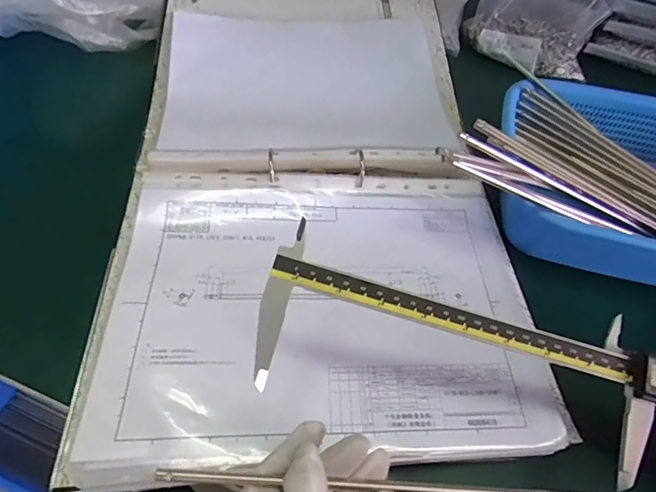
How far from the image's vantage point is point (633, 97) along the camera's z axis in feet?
1.451

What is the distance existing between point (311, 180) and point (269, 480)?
9.62 inches

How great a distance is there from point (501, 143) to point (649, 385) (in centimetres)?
21.3

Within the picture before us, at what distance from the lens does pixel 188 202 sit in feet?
1.247

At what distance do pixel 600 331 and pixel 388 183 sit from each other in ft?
0.774

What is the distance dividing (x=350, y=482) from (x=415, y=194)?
24.7 centimetres

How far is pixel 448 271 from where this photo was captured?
365 millimetres

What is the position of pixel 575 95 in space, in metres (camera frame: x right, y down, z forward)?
(0.253, -0.154, 0.450)

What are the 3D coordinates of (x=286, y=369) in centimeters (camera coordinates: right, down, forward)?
(-2.9, 8.5, 30.7)

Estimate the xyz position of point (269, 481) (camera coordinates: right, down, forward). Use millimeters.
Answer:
(-31, 124, 237)

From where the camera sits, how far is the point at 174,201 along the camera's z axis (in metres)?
0.379

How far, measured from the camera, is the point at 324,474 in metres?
0.237

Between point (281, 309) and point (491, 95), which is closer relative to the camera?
point (281, 309)

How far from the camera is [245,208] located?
38.2cm

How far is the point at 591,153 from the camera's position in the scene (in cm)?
44.0

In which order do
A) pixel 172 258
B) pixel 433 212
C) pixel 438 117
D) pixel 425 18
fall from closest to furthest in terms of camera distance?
pixel 172 258 → pixel 433 212 → pixel 438 117 → pixel 425 18

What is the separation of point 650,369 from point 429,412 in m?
0.132

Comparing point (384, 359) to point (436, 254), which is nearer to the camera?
point (384, 359)

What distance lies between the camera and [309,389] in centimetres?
30.3

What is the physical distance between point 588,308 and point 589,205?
0.095m

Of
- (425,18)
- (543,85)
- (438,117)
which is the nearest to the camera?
(543,85)

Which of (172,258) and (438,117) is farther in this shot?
(438,117)

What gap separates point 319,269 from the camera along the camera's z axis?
0.256 metres
